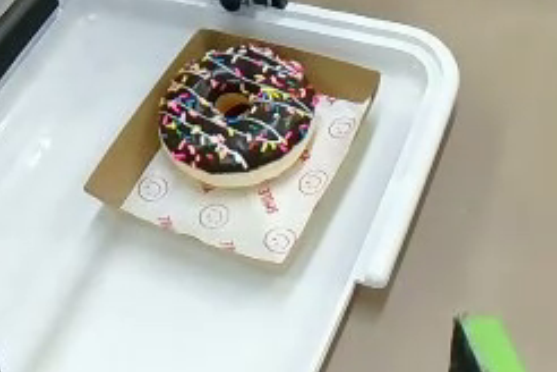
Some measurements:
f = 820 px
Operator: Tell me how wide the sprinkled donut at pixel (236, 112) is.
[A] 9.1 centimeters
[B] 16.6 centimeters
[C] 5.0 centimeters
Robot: A
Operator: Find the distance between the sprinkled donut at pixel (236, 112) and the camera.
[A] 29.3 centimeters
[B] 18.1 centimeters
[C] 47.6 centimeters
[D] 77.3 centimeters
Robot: C
